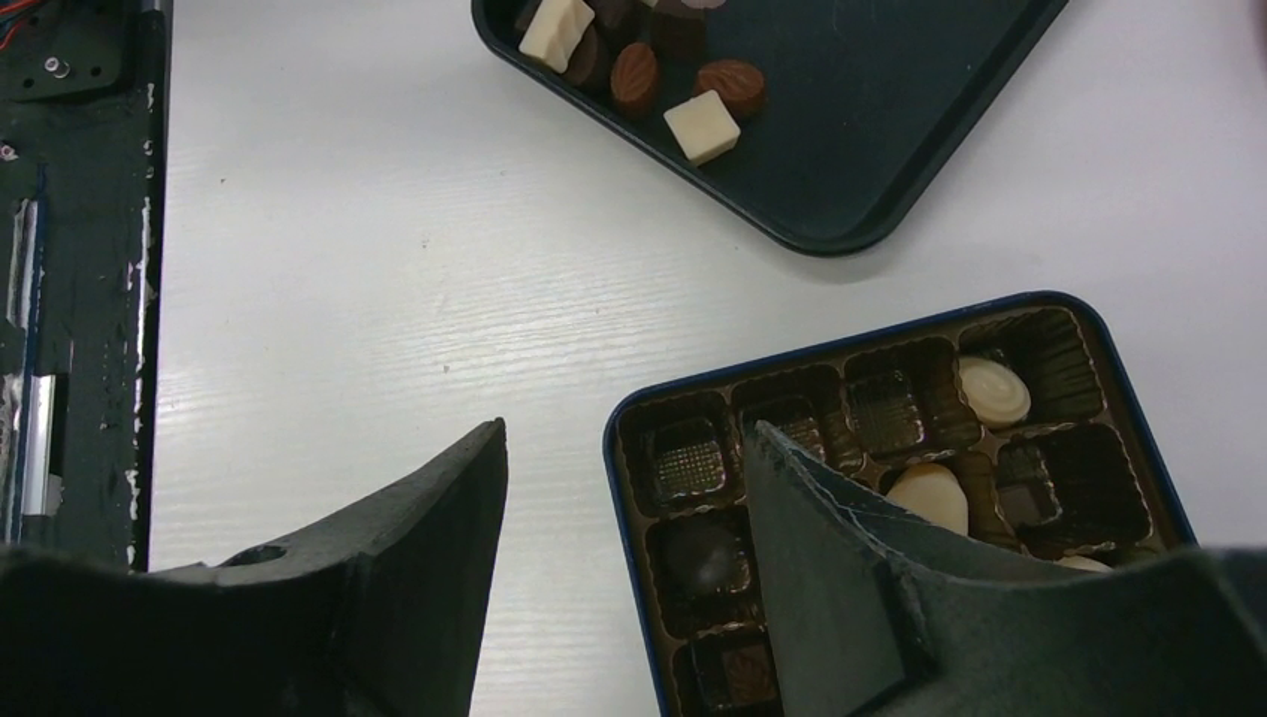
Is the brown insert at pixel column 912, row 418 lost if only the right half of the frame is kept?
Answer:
no
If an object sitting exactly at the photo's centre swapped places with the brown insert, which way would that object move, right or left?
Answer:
right
